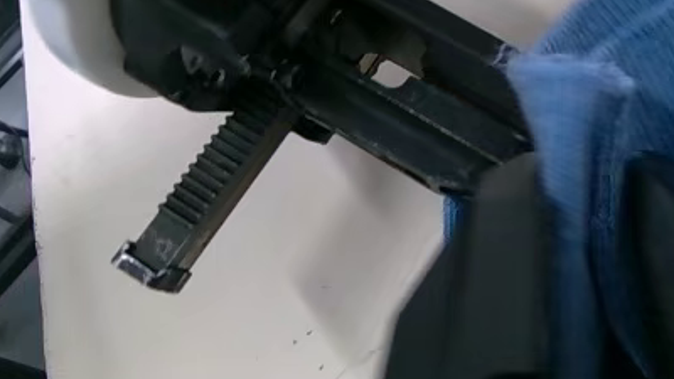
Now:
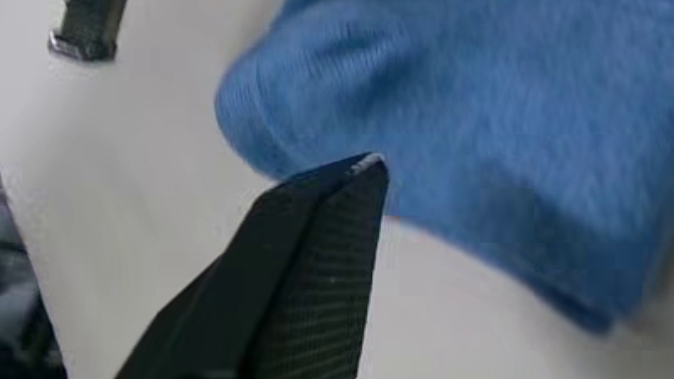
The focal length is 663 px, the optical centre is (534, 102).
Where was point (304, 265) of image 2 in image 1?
on the gripper
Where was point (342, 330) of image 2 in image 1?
on the gripper
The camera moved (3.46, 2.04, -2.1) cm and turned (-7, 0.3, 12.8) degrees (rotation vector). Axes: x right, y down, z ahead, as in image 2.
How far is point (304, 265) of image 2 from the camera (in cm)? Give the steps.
Same point in image 1: it moves with the camera, so can't triangulate
Estimated depth ≈ 6.8 cm
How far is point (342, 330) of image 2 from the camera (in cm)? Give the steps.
Same point in image 1: it moves with the camera, so can't triangulate
Estimated depth ≈ 8.1 cm
